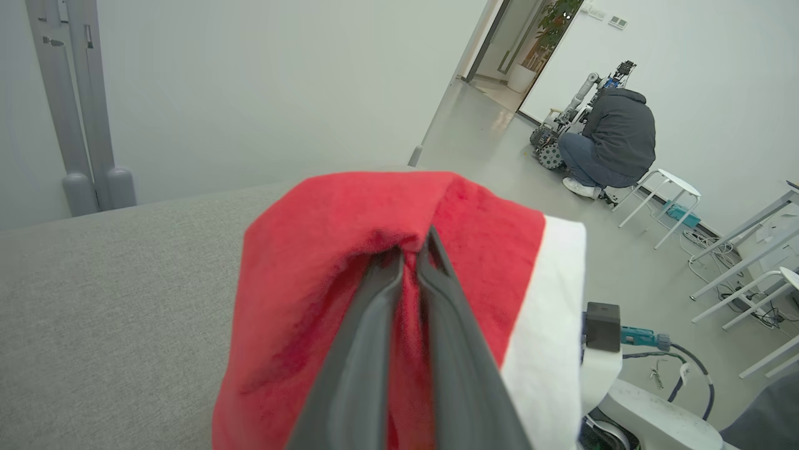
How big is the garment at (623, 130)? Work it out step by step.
True size ≈ 56.6 cm
Opposite edges: (610, 168), (637, 92)
Size in the image = √((637 − 610)² + (168 − 92)²) = 81 px
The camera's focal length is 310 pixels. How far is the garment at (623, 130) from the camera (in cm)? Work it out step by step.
Depth = focal length × true size ÷ size in the image = 310 × 56.6 ÷ 81 = 216.6 cm
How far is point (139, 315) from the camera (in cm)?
27.8
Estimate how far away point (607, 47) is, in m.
3.231
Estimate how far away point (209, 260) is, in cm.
35.3
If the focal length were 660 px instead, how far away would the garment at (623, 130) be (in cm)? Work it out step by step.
Depth = focal length × true size ÷ size in the image = 660 × 56.6 ÷ 81 = 461.2 cm
